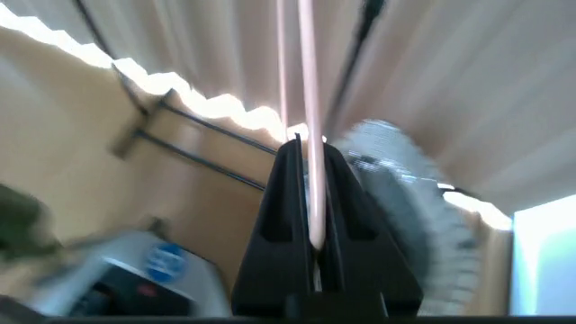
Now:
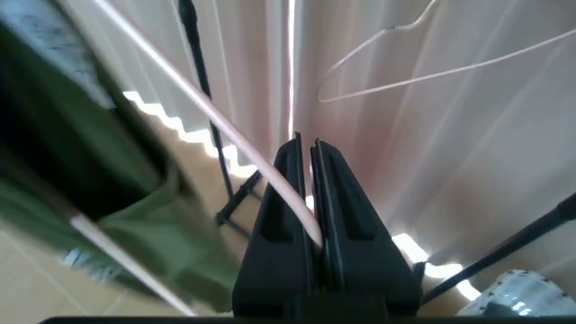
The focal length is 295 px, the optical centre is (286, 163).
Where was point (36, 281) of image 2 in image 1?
out of view
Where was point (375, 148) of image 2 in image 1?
[262, 29]
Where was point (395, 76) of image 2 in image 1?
out of view
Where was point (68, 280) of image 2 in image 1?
out of view
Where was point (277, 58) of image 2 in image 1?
out of view
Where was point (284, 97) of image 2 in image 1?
out of view
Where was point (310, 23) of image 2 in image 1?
out of view
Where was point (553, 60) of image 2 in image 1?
out of view
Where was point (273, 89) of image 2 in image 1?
out of view
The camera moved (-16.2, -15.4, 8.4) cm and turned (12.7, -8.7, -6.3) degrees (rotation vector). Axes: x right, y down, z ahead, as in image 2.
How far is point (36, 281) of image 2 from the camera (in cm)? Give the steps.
In image 1: out of view, so can't triangulate
Estimated depth ≈ 108.4 cm
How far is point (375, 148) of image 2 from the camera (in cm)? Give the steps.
In image 1: (262, 29)
Lens distortion: small
Without the rotation = (262, 29) rotated by (-12.7, 8.7, 6.3) degrees = (317, 102)
Disparity in x = 317 − 375 = -58 px
Pixels from centre = 317 − 286 = 31 px
Depth = (focal length × move right − pixels from centre × move ahead) ÷ disparity = (295 × (-16.2) − 31 × 8.4) ÷ (-58) = (-4779 − 260.4) ÷ (-58) = -5039.4 ÷ (-58) = 86.9 cm
